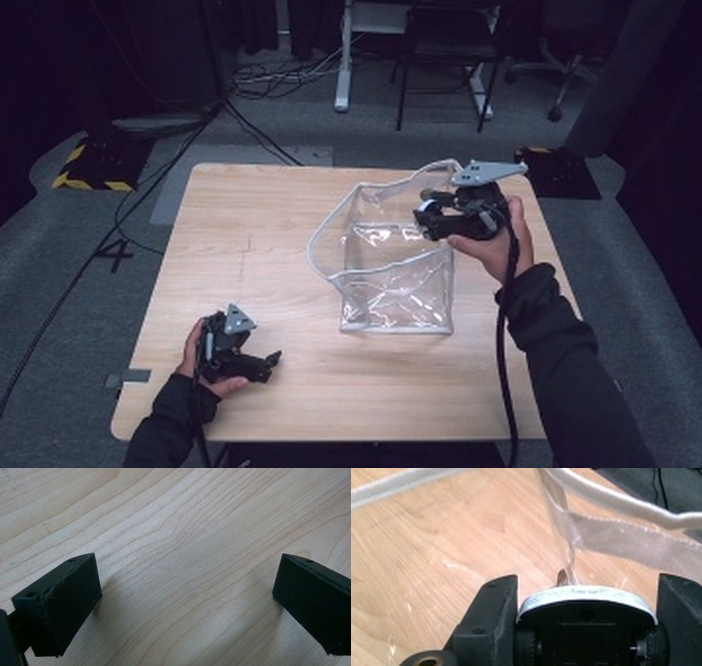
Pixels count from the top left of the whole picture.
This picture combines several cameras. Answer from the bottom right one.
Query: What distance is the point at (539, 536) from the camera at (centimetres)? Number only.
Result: 40.8
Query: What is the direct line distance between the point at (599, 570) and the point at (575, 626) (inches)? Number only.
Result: 11.6
